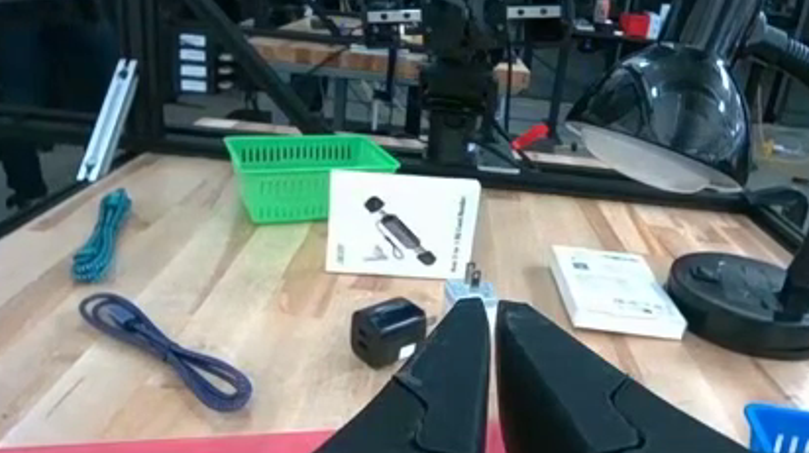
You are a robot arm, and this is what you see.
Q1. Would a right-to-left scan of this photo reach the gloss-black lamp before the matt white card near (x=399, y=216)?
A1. yes

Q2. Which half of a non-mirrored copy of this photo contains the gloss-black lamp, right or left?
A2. right

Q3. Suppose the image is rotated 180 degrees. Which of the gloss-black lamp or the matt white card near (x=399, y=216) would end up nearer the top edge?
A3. the matt white card

